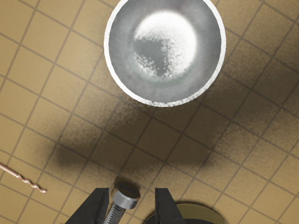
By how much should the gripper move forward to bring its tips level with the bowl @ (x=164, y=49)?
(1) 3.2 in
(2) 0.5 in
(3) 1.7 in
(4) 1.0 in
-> 3
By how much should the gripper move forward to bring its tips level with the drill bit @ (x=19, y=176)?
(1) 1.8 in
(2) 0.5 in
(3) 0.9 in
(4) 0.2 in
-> 1
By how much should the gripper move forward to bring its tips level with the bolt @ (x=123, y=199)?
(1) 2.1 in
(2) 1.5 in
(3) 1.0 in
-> 3
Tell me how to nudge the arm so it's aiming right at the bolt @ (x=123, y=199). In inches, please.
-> 0.3 in left, 0.8 in down
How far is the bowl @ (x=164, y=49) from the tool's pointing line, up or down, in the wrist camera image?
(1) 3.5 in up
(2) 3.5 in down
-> 1
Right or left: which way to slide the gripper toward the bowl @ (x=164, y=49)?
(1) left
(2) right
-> 2
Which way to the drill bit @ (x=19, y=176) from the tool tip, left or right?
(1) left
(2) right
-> 1
